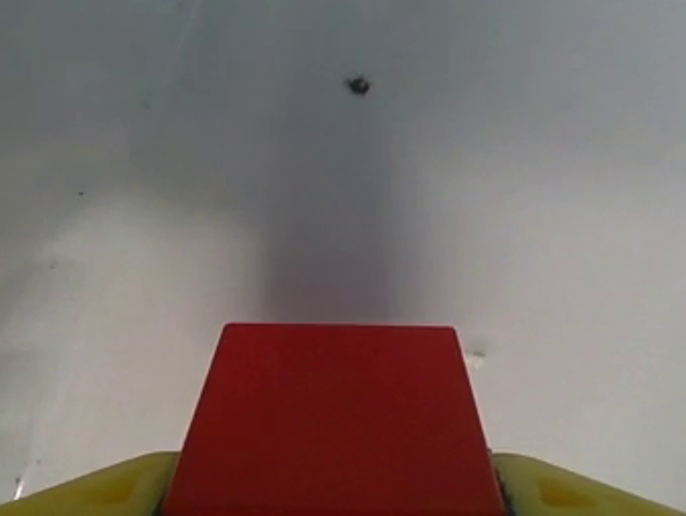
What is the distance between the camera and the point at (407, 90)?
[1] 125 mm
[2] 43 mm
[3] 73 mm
1

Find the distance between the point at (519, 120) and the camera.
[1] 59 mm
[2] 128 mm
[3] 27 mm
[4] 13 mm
2

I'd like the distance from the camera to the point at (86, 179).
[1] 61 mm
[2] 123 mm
2

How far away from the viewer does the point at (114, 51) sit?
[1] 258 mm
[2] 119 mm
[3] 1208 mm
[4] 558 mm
2

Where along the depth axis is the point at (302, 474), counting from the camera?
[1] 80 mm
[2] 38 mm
1

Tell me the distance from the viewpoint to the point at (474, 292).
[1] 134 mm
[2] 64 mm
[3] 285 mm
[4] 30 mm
1

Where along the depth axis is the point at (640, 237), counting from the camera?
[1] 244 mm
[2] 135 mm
2

